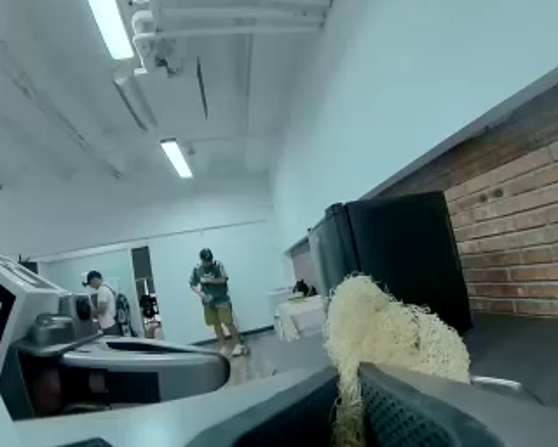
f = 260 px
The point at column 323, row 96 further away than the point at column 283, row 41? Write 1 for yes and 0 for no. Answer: 0
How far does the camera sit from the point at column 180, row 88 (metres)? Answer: 2.79 meters
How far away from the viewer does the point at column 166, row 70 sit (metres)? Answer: 2.27 meters
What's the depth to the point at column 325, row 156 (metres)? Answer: 2.02 meters
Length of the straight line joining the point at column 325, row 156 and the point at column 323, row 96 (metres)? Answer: 0.46 meters
